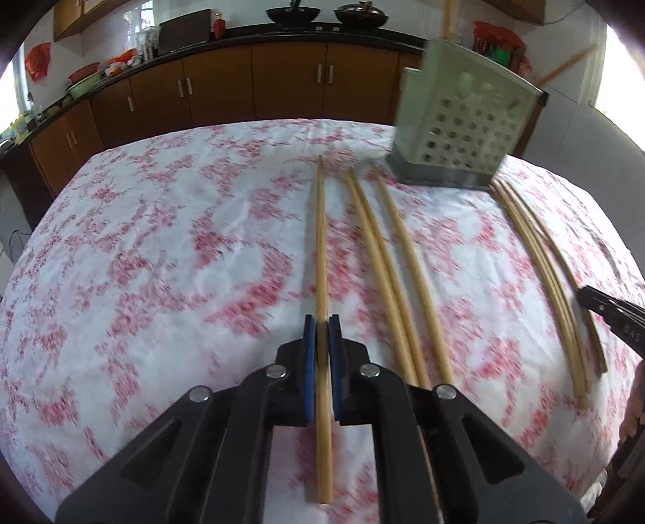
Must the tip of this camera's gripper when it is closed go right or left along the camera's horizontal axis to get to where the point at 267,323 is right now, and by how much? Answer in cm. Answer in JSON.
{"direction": "left", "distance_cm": 2.9}

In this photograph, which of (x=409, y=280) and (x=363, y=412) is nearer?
(x=363, y=412)

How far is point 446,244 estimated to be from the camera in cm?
17.5

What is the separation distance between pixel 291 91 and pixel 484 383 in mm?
1400

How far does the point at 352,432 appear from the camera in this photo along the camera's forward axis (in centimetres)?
9.7

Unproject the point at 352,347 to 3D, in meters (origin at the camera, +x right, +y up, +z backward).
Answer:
(0.013, -0.034, -0.095)

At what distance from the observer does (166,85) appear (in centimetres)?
90.6

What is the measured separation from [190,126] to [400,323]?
5.103 feet

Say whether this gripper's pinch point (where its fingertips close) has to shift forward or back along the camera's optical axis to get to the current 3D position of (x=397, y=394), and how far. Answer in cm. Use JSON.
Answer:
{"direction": "back", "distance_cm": 6.5}

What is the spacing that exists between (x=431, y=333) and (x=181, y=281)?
15.7 cm

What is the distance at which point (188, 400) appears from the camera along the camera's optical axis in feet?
0.195

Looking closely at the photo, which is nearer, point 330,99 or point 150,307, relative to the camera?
point 150,307

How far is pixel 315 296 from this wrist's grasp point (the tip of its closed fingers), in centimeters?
2.0

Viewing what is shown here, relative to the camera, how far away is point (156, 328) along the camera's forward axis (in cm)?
12.1

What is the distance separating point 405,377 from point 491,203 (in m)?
0.220

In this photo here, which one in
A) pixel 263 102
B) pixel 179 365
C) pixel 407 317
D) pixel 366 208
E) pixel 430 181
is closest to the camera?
pixel 179 365

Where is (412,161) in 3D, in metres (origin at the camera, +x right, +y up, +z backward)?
(0.084, 0.094, -0.204)

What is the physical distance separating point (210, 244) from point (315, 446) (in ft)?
0.463

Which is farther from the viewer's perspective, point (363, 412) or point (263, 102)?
point (263, 102)

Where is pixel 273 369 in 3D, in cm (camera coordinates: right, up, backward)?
(-1.6, -3.6, -7.8)

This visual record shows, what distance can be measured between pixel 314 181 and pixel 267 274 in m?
0.104

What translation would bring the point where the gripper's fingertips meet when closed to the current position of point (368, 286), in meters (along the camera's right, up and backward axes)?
(0.029, 0.021, -0.018)

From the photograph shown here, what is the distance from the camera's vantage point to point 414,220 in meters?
0.189

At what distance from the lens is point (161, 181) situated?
8.21 inches

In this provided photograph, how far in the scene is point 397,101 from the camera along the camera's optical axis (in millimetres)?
1132

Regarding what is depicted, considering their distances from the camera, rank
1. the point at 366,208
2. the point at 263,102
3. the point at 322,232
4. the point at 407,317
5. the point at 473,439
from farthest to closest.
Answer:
1. the point at 263,102
2. the point at 366,208
3. the point at 322,232
4. the point at 407,317
5. the point at 473,439

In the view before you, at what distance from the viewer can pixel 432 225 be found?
0.187 m
